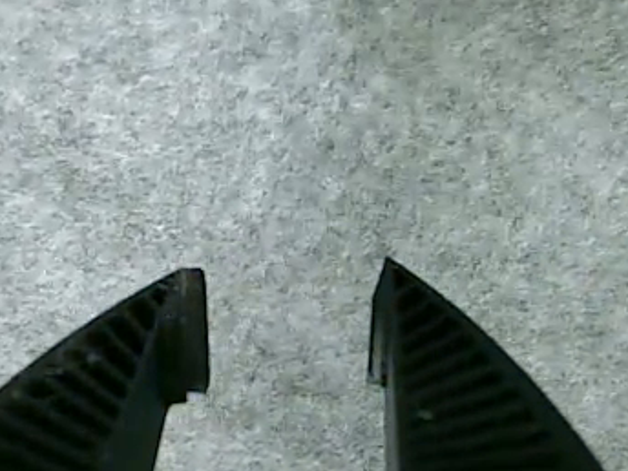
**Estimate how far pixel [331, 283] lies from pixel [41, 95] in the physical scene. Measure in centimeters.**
~7.9 centimetres

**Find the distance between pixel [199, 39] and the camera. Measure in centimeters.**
~15.9 centimetres

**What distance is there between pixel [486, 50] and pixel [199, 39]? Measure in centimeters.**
~5.7 centimetres

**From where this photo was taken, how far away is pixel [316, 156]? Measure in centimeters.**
~17.7 centimetres

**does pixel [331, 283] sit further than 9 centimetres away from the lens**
yes

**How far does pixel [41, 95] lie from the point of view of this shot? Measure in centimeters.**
~16.2 centimetres

